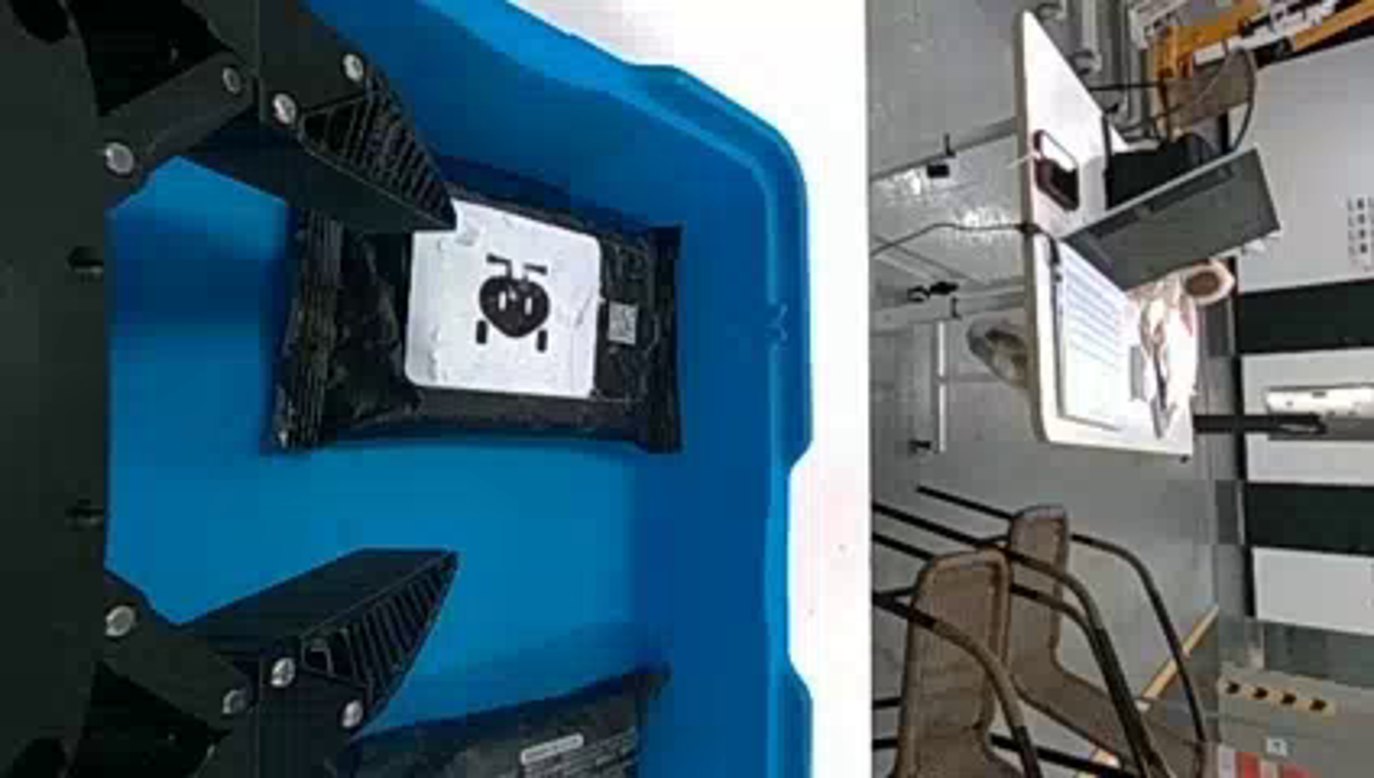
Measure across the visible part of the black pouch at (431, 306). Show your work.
Real size ≈ 13.4 cm
Opposite edges: (294, 305), (676, 308)
Size in the image = sqrt((676 - 294)^2 + (308 - 305)^2) = 382 px
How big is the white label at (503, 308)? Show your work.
Real size ≈ 5.5 cm
Opposite edges: (498, 389), (510, 214)
Size in the image = sqrt((510 - 498)^2 + (389 - 214)^2) = 175 px
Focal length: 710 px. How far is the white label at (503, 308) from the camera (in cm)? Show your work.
Distance from the camera = focal length * real size / size in the image = 710 * 5.5 / 175 = 22.3 cm
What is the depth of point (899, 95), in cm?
222.7
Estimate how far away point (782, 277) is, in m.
0.266
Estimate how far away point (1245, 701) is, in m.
5.449
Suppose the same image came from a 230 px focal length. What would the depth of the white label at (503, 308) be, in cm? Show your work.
Distance from the camera = focal length * real size / size in the image = 230 * 5.5 / 175 = 7.2 cm
